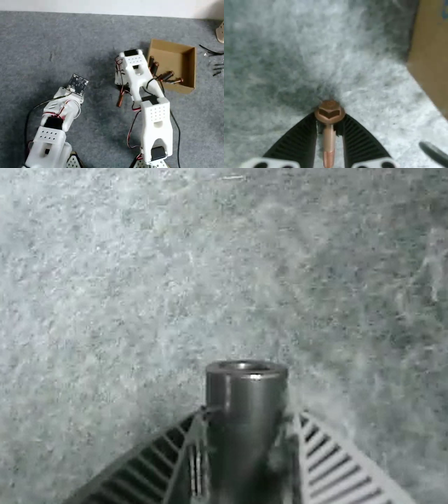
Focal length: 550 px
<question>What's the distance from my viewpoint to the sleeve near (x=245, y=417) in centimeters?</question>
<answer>I'd estimate 12 cm.</answer>
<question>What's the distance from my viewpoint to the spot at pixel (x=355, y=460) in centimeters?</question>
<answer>I'd estimate 11 cm.</answer>
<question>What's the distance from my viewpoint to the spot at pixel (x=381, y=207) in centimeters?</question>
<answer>I'd estimate 20 cm.</answer>
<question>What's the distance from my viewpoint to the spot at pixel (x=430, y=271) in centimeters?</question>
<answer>I'd estimate 18 cm.</answer>
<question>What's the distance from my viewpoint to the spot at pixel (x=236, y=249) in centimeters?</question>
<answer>I'd estimate 22 cm.</answer>
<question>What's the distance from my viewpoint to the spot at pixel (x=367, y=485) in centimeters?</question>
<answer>I'd estimate 10 cm.</answer>
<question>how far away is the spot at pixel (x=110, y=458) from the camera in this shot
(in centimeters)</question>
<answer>It's roughly 19 cm from the lens.</answer>
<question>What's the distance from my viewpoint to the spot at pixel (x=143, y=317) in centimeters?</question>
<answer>Approximately 22 cm.</answer>
